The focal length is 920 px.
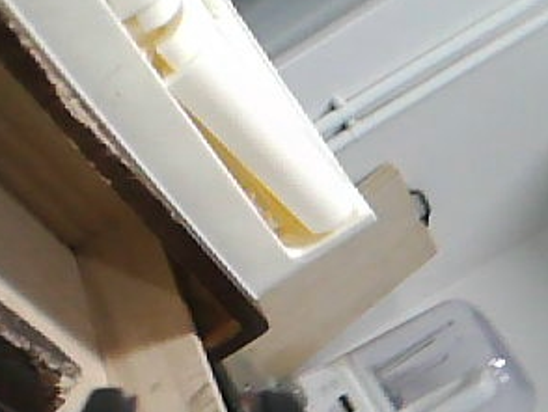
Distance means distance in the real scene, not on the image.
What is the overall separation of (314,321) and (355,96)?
394mm

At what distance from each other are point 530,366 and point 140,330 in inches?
42.60

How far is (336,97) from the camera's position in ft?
3.59

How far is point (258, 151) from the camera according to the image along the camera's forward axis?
0.38m

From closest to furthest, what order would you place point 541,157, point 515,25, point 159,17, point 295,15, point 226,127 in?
point 159,17 → point 226,127 → point 295,15 → point 515,25 → point 541,157

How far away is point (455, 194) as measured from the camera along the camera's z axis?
4.374ft

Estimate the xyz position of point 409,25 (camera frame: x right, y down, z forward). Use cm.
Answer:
(15.3, -20.6, 106.0)

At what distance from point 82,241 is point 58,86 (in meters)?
0.20

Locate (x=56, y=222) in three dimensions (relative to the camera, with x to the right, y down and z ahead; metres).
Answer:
(-0.114, 0.009, 0.476)

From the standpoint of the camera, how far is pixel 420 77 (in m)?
1.12

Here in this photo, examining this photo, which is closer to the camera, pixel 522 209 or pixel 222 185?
pixel 222 185

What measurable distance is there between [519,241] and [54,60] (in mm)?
1279

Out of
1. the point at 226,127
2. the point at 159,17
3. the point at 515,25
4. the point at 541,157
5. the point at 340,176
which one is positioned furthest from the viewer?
the point at 541,157

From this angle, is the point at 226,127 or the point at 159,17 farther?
the point at 226,127

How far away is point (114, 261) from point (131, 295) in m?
0.03

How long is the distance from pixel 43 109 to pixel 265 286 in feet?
0.53

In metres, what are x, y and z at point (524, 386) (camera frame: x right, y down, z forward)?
(0.328, 0.238, 1.251)

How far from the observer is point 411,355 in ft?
4.23

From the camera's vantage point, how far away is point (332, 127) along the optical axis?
110.8 cm

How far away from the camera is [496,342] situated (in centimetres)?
125.1

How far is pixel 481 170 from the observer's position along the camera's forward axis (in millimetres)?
1318

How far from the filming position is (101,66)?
0.32 metres

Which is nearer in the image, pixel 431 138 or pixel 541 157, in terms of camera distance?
pixel 431 138
